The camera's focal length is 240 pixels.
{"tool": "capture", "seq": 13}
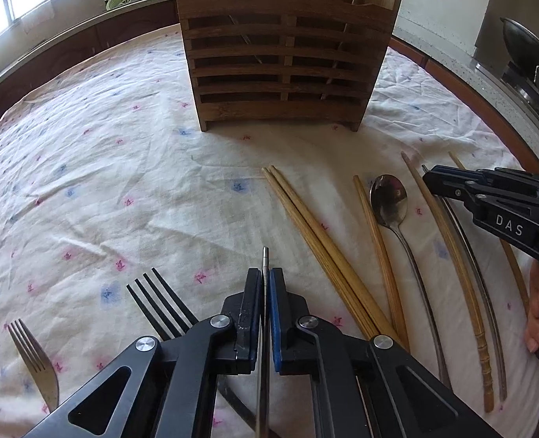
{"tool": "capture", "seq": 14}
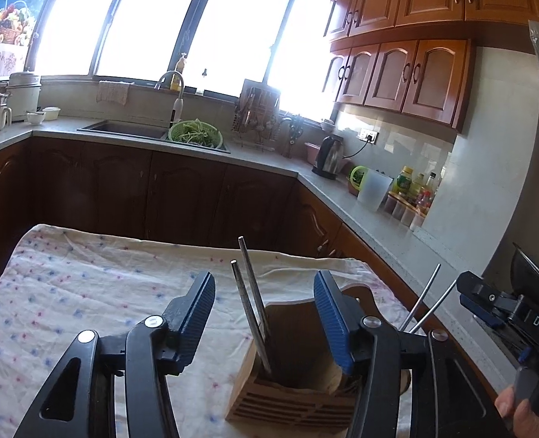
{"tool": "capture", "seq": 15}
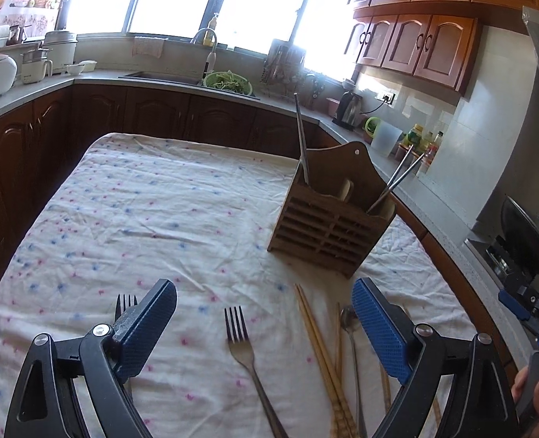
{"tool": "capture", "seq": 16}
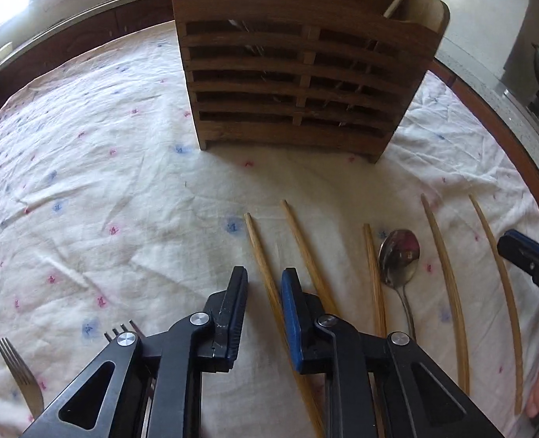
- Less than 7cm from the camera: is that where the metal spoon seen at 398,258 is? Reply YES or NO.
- NO
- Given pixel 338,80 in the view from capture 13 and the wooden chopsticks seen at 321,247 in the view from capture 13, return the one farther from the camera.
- pixel 338,80 in the view from capture 13
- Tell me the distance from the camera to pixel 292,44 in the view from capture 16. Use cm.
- 10.2cm
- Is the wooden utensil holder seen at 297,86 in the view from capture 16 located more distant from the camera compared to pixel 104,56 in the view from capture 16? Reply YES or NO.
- NO
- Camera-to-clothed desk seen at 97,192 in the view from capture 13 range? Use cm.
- 14.9cm
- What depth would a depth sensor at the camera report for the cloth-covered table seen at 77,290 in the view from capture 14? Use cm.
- 26.9cm
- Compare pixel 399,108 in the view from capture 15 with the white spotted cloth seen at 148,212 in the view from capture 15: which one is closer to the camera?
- the white spotted cloth seen at 148,212 in the view from capture 15
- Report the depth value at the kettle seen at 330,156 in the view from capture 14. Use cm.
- 128.4cm
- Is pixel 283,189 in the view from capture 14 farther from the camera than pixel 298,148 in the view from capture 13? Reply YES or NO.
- YES
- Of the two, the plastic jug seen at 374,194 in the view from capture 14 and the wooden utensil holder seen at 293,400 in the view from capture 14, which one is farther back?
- the plastic jug
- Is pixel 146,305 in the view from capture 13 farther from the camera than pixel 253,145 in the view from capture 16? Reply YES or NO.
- NO
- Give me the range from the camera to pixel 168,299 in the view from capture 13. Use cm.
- 11.7cm
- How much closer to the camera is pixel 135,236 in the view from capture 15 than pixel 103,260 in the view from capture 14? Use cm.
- 5.2cm
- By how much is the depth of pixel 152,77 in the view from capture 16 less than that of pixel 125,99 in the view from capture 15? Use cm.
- 76.4cm
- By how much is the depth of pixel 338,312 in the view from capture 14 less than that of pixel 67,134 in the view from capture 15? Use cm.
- 89.0cm
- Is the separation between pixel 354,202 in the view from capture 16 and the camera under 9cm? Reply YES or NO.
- NO
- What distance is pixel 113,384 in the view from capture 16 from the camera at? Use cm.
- 4.3cm
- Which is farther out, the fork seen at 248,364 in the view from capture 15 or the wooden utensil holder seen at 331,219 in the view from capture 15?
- the wooden utensil holder
